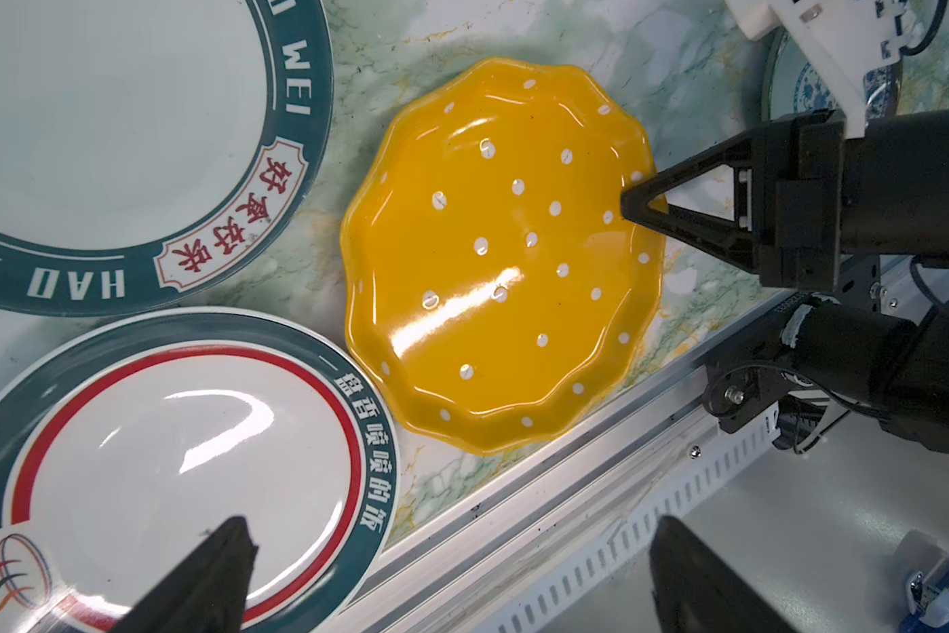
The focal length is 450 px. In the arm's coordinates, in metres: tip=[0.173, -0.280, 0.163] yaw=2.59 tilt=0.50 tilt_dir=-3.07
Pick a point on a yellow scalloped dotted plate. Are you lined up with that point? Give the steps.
Yellow scalloped dotted plate: at (502, 254)
Spot straight below the gripper: (326, 346)
Offset right in the image: about 0.101 m
Offset up in the image: about 0.035 m
Image right, in the arm's axes = (cos(yaw), sin(yaw)) = (cos(2.59), sin(2.59)) = (-0.852, 0.524)
Image up, in the arm's axes = (-sin(yaw), cos(yaw)) = (-0.524, -0.852)
Move = offset right * image right + offset up * image up = 0.101 * (-0.852, 0.524) + 0.035 * (-0.524, -0.852) = (-0.104, 0.023) m
Goal = tip + move = (0.173, -0.280) + (-0.104, 0.023) = (0.069, -0.257) m
Length of the move = sqrt((-0.104)^2 + 0.023^2) = 0.107 m
Lined up (within 0.02 m)? 0.107 >= 0.02, so no
